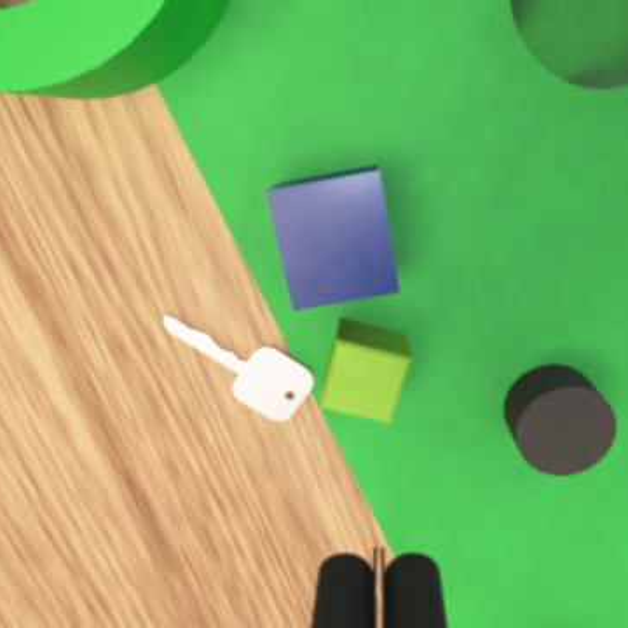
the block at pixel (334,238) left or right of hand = left
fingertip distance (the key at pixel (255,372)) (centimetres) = 10.2
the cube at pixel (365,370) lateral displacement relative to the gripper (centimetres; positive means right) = -0.4
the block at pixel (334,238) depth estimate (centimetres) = 17.8
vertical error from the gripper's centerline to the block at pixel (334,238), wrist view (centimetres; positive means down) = -6.7
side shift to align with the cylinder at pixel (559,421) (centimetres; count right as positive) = 6.5
